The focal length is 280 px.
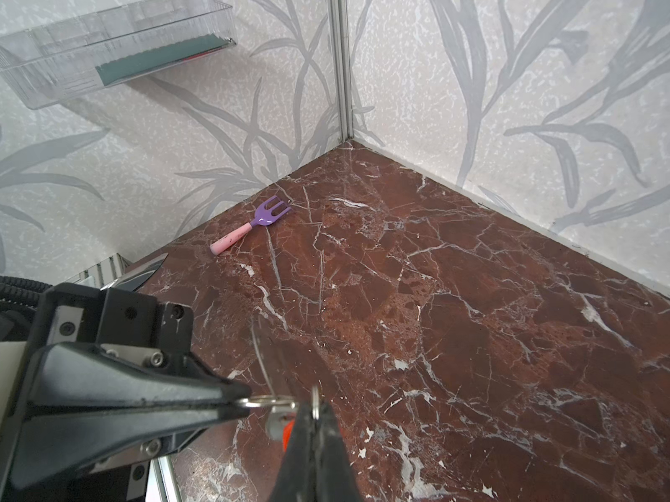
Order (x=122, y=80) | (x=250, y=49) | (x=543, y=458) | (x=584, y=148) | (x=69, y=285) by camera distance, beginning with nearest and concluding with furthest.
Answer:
(x=69, y=285) < (x=543, y=458) < (x=122, y=80) < (x=584, y=148) < (x=250, y=49)

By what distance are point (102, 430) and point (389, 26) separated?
0.781m

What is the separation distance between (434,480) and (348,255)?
0.353 metres

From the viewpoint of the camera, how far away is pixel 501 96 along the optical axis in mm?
545

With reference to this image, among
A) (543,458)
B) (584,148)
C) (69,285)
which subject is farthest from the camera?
(584,148)

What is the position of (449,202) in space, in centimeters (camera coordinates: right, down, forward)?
(24.9, -10.0, 65.0)

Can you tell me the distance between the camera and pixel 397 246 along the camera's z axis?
58.6 cm

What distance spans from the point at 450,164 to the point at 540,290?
329 millimetres

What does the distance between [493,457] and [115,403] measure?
419 mm

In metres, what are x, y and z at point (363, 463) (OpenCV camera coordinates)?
(0.034, 0.253, 0.362)

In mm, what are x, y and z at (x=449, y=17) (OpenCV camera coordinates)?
(207, -400, 542)

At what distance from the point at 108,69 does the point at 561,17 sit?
2.295ft

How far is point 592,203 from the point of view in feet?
1.706

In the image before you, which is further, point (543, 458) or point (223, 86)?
point (223, 86)

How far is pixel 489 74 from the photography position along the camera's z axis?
21.31 inches

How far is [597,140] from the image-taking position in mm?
475

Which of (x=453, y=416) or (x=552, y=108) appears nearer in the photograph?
(x=453, y=416)

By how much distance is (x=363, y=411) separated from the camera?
39.9cm

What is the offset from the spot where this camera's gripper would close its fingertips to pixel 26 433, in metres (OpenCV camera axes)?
(-0.102, 0.010, -0.002)

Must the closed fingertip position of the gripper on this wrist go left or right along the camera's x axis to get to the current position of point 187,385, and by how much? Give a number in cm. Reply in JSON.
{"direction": "left", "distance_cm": 4.1}

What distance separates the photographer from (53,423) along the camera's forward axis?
0.301 ft

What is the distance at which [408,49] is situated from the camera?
635 mm

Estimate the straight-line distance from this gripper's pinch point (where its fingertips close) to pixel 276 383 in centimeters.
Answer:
36.4

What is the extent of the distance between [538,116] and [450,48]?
202 millimetres

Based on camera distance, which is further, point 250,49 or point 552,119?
point 250,49

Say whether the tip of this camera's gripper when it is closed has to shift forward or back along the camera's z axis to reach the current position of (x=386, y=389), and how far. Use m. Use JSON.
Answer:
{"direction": "forward", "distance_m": 0.321}

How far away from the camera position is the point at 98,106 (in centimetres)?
51.6
